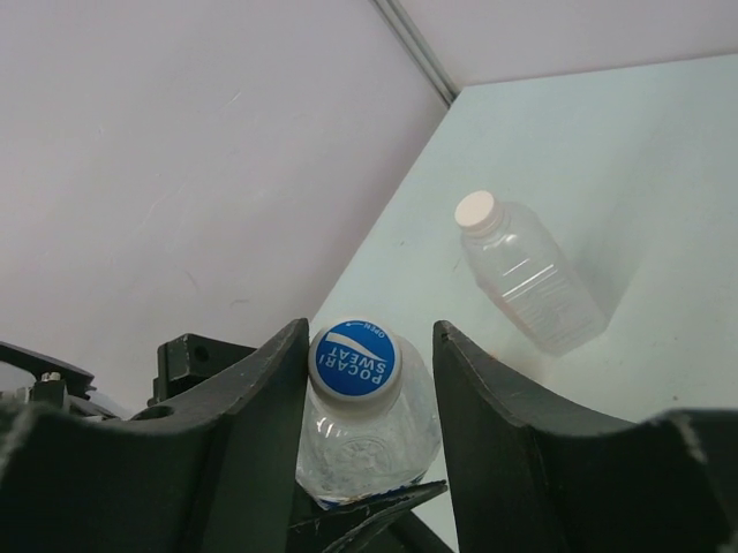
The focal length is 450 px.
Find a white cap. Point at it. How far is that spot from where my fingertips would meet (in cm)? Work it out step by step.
Where the fingertips would meet: at (370, 330), depth ~ 14.9 cm
White cap: at (475, 210), depth ~ 39.2 cm
Ahead = object depth - fingertip depth = 39.2 - 14.9 = 24.3 cm
Right of the fingertips ~ 8.9 cm
Down from the fingertips ~ -7.7 cm
Total distance = sqrt(ahead**2 + right**2 + down**2) = sqrt(24.3**2 + 8.9**2 + (-7.7)**2) = 27.0 cm
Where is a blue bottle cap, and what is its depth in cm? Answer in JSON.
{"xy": [354, 360], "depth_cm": 14.9}
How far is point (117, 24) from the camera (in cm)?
61.9
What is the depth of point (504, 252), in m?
0.40
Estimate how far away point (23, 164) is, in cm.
59.7
